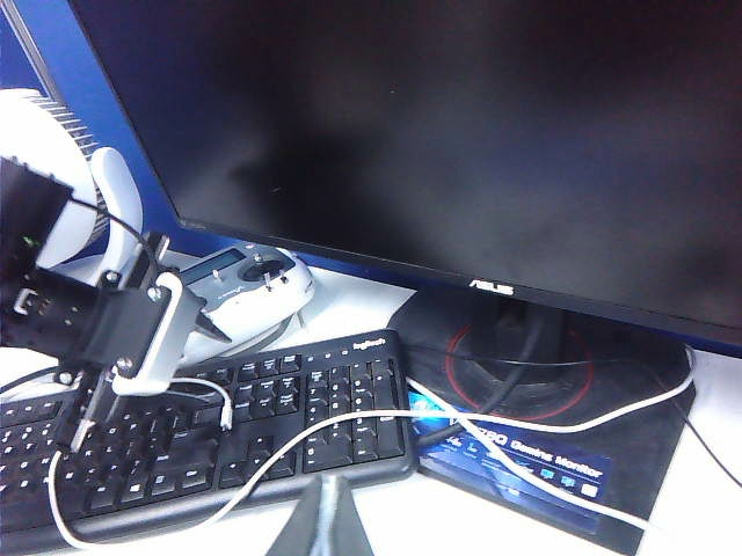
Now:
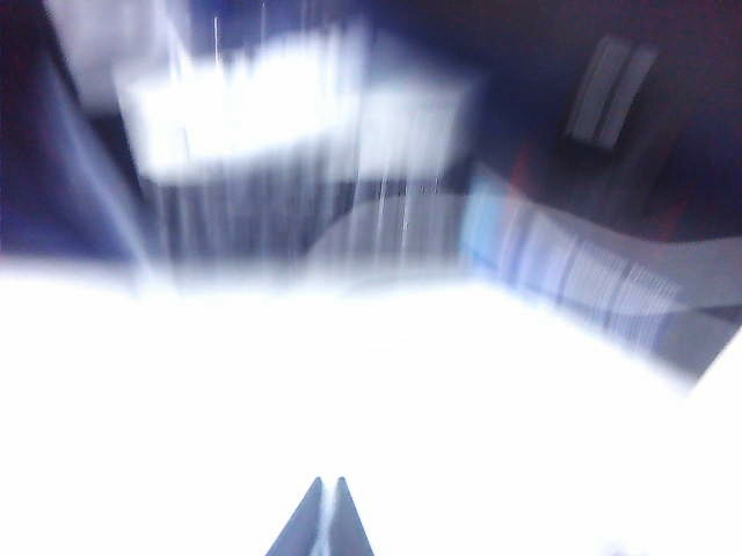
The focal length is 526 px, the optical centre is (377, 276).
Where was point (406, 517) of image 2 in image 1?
out of view
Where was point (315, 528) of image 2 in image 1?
on the gripper
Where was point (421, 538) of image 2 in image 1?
out of view
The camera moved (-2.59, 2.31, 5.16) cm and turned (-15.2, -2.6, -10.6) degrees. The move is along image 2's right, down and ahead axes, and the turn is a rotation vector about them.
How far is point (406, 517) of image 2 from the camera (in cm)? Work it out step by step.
Same point in image 1: out of view, so can't triangulate
Depth by eye ~ 29.3 cm
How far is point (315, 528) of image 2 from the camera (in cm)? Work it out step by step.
Same point in image 1: it moves with the camera, so can't triangulate
Depth by eye ~ 8.3 cm
